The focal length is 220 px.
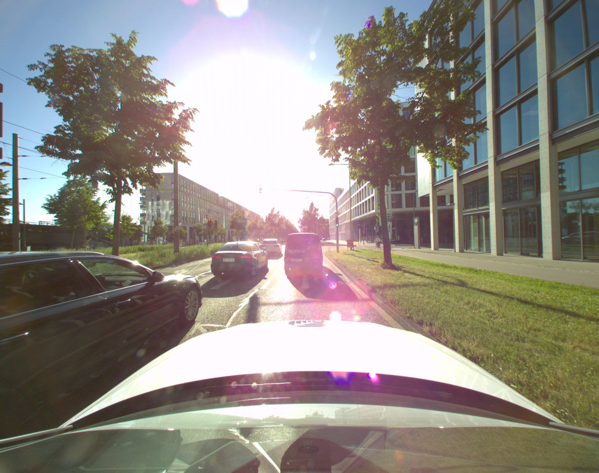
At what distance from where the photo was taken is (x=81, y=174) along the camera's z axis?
861 cm

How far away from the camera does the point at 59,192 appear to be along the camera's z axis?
3008 cm

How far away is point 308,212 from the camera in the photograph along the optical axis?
64490 mm

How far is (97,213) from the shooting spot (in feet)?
64.9

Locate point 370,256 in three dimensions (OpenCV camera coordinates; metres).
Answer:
(4.66, 1.49, 15.54)

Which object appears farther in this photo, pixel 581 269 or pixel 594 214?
pixel 594 214

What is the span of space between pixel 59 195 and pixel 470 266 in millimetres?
44136

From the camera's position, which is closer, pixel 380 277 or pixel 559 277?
pixel 380 277

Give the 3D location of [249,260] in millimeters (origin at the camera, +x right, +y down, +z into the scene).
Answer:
(-2056, 945, 8417)

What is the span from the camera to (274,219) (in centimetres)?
6494

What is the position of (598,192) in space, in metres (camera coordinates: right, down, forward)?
(16.30, -2.36, 12.38)

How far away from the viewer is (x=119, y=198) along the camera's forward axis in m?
10.3

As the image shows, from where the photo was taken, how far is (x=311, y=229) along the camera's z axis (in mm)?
66086

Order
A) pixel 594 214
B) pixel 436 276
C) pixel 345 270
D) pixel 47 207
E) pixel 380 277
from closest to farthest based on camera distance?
pixel 380 277
pixel 436 276
pixel 345 270
pixel 594 214
pixel 47 207

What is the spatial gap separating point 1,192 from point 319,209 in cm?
5477

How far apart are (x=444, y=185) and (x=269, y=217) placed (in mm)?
47490

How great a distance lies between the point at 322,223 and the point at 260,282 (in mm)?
57573

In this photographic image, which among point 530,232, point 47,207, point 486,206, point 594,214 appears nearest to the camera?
point 594,214

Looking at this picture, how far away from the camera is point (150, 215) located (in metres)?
78.3

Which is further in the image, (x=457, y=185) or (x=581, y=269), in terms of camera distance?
(x=457, y=185)

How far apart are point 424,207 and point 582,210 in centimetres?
3127

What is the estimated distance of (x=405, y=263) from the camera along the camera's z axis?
476 inches

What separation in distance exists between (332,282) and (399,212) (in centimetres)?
4640
